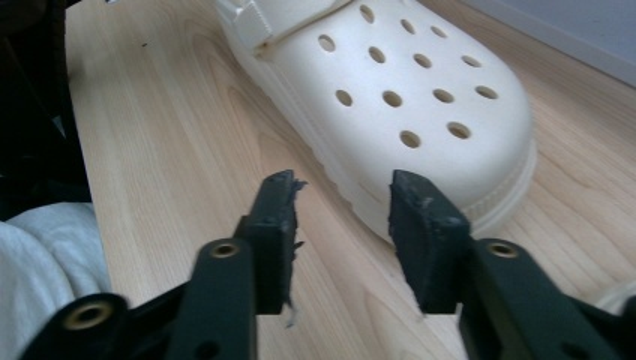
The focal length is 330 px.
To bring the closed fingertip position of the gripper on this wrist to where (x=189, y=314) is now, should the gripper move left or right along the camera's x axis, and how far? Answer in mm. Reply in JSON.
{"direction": "left", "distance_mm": 30}

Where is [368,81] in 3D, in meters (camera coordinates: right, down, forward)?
(0.022, -0.043, 0.143)

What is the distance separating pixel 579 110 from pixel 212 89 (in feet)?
0.83

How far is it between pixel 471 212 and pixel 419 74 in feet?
0.21

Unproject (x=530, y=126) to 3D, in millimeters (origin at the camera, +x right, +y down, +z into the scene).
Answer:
(86, -21, 131)

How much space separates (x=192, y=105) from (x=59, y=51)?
5.59 inches

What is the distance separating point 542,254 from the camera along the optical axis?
160mm

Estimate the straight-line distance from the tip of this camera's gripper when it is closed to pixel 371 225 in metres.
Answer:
0.07

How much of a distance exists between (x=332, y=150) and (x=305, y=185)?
51mm

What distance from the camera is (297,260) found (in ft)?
0.60

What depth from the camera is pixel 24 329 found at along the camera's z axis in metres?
0.18

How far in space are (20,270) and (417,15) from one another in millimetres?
274

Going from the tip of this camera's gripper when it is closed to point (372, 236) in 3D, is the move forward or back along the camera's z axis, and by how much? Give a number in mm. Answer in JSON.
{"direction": "forward", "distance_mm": 68}

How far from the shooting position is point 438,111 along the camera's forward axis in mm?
132

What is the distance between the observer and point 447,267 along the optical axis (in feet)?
0.23

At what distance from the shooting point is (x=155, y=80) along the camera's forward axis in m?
0.28

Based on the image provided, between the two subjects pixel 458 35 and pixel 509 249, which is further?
pixel 458 35

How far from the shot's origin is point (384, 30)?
15.5 cm

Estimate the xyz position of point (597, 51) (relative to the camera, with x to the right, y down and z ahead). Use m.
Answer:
(0.173, -0.079, 0.200)

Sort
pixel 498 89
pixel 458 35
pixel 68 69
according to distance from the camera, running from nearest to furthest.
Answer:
pixel 498 89, pixel 458 35, pixel 68 69

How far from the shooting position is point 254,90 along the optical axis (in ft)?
0.83

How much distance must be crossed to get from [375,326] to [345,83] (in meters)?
0.12

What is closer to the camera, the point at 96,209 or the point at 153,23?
the point at 96,209

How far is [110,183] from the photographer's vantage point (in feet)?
0.77

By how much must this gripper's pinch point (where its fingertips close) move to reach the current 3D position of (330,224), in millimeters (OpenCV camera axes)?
(-1, 19, 76)

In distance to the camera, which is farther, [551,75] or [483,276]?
[551,75]

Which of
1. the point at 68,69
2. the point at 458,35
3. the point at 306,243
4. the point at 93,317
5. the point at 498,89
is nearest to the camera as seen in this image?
the point at 93,317
